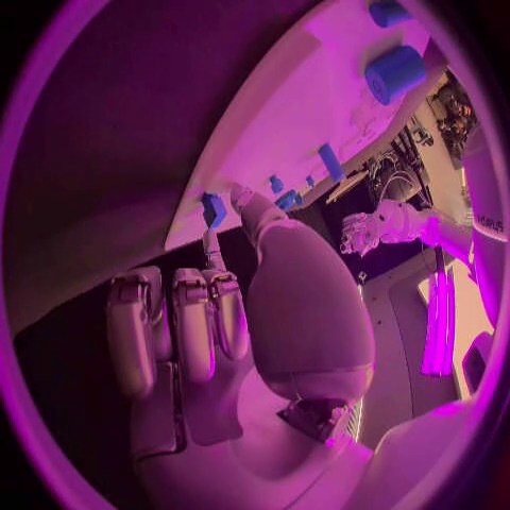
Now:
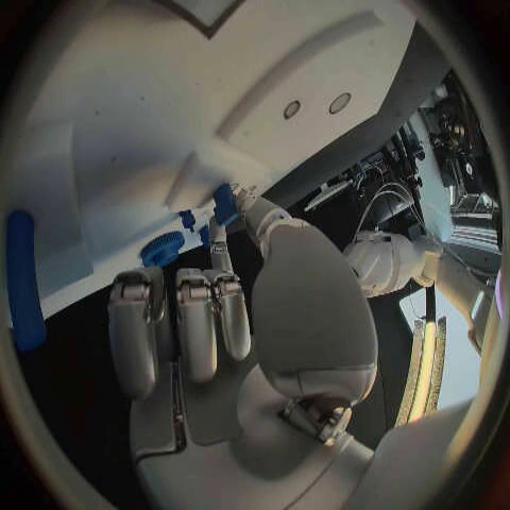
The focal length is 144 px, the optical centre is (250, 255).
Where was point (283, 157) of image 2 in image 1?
[346, 156]
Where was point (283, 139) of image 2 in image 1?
[351, 149]
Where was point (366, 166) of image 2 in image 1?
[379, 157]
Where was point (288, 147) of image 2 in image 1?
[351, 152]
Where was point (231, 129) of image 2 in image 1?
[345, 146]
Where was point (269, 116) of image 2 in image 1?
[354, 143]
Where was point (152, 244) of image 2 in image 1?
[287, 194]
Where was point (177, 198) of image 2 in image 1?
[320, 167]
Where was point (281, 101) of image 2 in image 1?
[358, 139]
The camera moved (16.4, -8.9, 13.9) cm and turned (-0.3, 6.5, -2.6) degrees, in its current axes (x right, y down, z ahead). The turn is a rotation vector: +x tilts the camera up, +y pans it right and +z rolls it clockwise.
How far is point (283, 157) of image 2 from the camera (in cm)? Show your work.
Match in image 1: (346, 156)
Lens distortion: too large to triangulate
Estimated depth ≈ 14.1 cm
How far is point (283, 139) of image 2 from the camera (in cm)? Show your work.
Match in image 1: (351, 149)
Lens distortion: too large to triangulate
Estimated depth ≈ 10.7 cm
